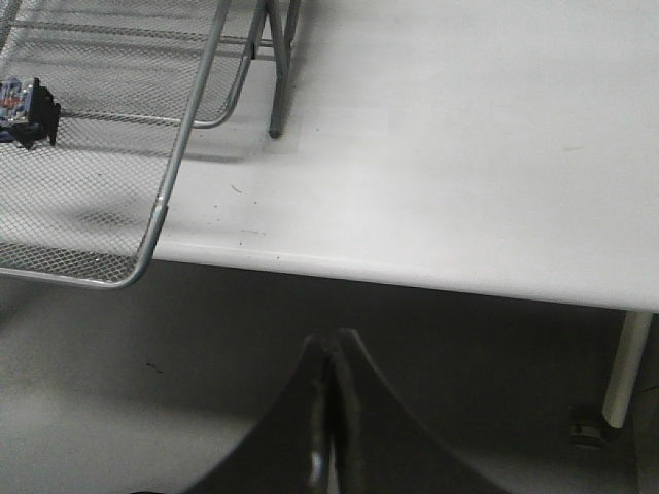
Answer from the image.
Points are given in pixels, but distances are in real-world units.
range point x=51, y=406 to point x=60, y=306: 23.3 cm
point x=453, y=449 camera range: 99.2 cm
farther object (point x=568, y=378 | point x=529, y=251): point x=568, y=378
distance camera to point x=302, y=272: 38.7 cm
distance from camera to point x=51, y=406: 112.6 cm
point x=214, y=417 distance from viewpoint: 107.8 cm
